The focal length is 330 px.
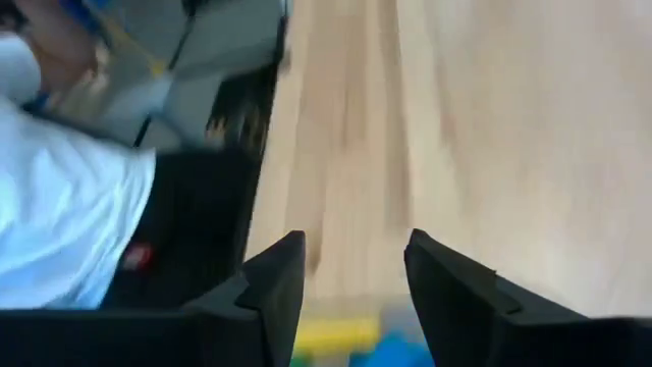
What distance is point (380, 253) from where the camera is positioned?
0.311 metres

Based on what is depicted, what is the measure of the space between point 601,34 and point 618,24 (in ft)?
0.054

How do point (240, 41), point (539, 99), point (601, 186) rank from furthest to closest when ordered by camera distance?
point (240, 41) > point (539, 99) > point (601, 186)

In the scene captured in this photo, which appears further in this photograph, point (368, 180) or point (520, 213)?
point (368, 180)

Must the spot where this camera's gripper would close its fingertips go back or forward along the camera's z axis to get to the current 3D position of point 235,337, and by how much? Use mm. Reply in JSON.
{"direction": "back", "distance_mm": 63}

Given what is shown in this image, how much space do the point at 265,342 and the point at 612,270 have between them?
28.3 centimetres

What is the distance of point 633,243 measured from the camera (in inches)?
9.42

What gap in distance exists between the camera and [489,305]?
0.061 meters

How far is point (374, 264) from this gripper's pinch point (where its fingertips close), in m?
0.210

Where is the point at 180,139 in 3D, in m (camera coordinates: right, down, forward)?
(-0.420, -0.135, 0.938)

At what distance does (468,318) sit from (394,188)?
0.273m

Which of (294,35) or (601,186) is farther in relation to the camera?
(294,35)

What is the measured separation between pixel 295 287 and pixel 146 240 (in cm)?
68.3

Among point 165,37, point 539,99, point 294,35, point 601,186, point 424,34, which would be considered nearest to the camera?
point 601,186

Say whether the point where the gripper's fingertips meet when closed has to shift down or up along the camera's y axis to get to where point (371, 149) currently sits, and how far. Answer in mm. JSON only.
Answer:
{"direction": "up", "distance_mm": 60}

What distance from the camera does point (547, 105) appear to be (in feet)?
1.031

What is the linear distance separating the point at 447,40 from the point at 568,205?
0.801ft

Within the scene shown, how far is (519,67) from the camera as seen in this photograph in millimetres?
346

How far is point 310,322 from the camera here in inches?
12.09

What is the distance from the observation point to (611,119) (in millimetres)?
285

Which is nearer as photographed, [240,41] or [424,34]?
[424,34]

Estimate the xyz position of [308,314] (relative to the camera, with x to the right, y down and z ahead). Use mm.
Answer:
(-19, 121, 311)

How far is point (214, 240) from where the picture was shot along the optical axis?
26.31 inches

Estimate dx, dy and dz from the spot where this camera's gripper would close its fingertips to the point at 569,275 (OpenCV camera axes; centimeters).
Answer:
(17.2, 4.9, 13.6)

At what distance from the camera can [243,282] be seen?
0.068 m

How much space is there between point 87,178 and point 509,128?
74.9cm

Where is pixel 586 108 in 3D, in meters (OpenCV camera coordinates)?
(0.237, -0.071, 0.299)
